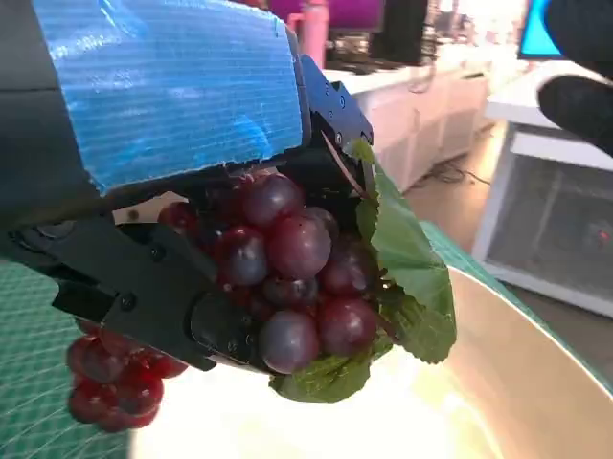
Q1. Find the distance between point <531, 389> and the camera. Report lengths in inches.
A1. About 9.3 inches.

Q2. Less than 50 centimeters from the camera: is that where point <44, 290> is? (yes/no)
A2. Yes.

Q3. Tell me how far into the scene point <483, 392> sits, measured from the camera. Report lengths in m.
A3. About 0.254 meters.

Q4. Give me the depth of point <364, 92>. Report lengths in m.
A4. About 1.828 meters.

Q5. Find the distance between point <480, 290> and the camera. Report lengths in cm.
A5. About 28.7 centimeters.

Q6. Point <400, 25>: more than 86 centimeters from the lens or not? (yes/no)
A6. Yes.

